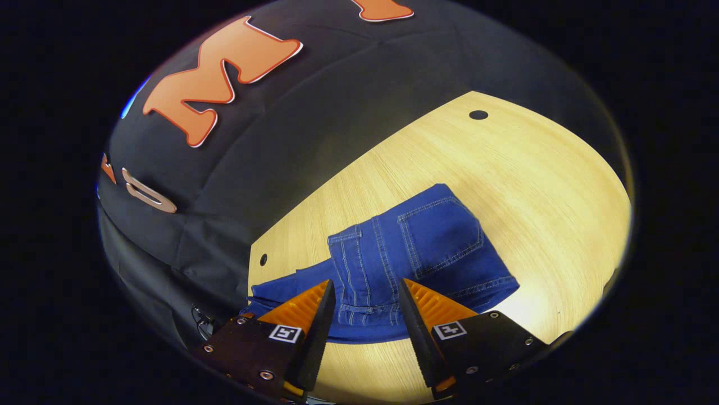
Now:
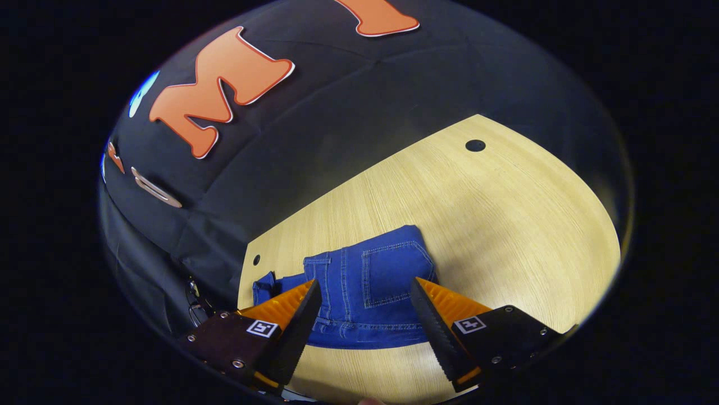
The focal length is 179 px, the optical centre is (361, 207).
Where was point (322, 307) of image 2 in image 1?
[359, 293]
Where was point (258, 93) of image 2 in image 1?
[264, 71]
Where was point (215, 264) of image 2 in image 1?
[218, 271]
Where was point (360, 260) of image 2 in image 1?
[398, 226]
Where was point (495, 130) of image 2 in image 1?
[493, 102]
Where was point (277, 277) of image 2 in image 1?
[292, 272]
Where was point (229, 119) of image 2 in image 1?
[230, 99]
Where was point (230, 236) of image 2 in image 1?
[231, 238]
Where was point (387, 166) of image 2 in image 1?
[396, 141]
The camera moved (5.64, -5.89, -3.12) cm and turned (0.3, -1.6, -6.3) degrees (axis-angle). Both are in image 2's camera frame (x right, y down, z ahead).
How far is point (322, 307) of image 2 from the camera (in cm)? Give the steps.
Same point in image 1: (359, 293)
Lens distortion: too large to triangulate
Depth ≈ 26.5 cm
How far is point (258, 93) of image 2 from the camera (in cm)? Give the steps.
Same point in image 1: (264, 71)
Lens distortion: too large to triangulate
Depth ≈ 24.7 cm
